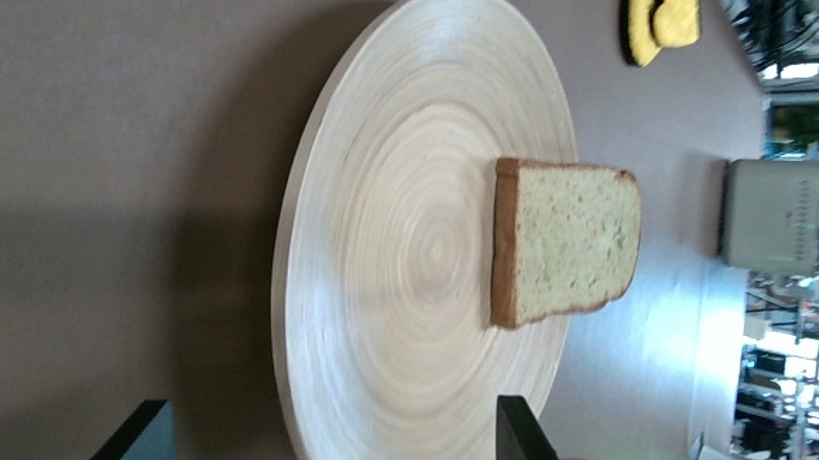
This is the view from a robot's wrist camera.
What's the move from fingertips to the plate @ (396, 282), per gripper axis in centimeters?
In gripper coordinates, the offset from the fingertips to the plate @ (396, 282) is 2.3 centimeters right, 0.7 centimeters up and 13.4 centimeters forward.

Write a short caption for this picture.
A slice of bread stands on a pale round wooden plate on a table, seen from a gripper's camera.

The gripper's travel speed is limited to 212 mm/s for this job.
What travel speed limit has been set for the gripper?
The gripper's travel speed limit is 212 mm/s.

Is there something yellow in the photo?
Yes, there is a yellow object with dark edging on the table.

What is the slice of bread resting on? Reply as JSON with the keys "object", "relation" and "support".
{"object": "slice of bread", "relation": "on", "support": "round wooden plate"}

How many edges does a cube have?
12 edges

